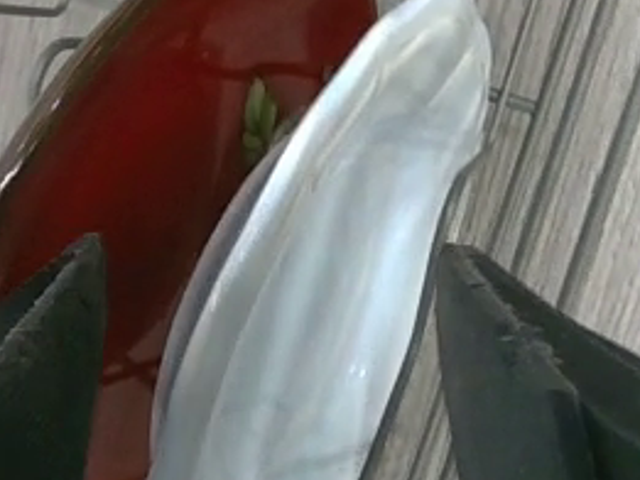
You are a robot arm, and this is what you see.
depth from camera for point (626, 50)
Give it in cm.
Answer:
Point (626, 50) sits about 24.9 cm away.
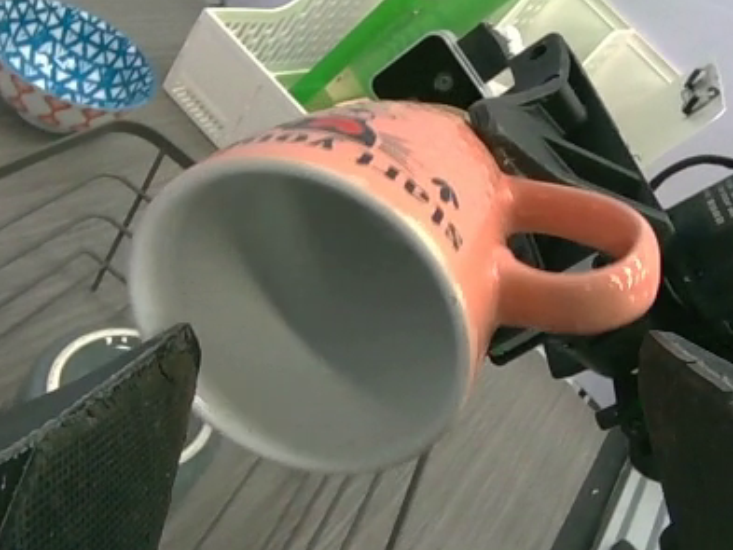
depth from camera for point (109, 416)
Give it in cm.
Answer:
Point (109, 416) sits about 11.3 cm away.
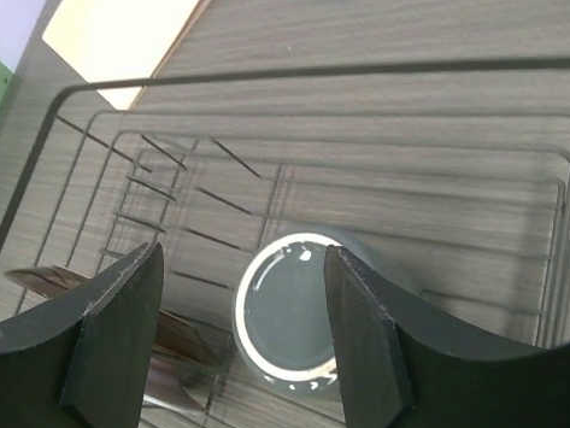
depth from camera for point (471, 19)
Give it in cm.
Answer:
Point (471, 19) sits about 35.8 cm away.
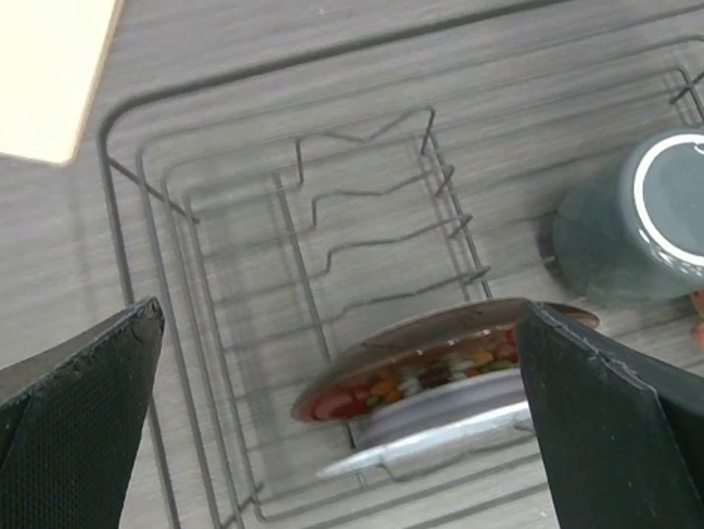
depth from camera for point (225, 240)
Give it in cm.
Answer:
Point (225, 240) sits about 39.1 cm away.
